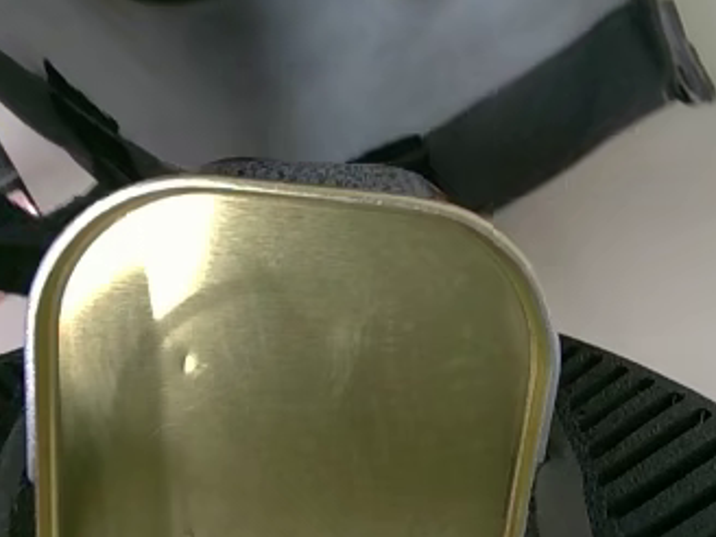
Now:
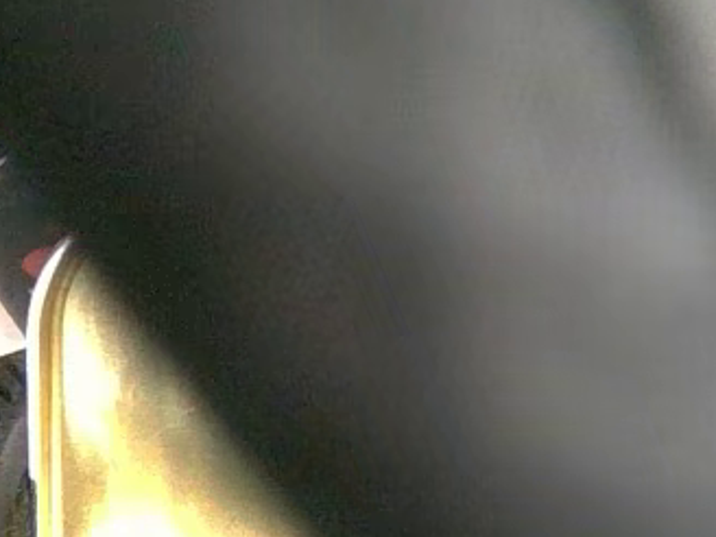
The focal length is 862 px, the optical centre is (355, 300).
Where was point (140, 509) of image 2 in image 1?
moved
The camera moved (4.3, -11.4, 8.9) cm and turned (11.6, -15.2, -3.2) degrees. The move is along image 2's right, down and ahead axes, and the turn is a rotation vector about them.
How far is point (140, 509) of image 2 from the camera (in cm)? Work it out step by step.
Same point in image 1: it moved, so can't triangulate
Estimated depth ≈ 9.8 cm
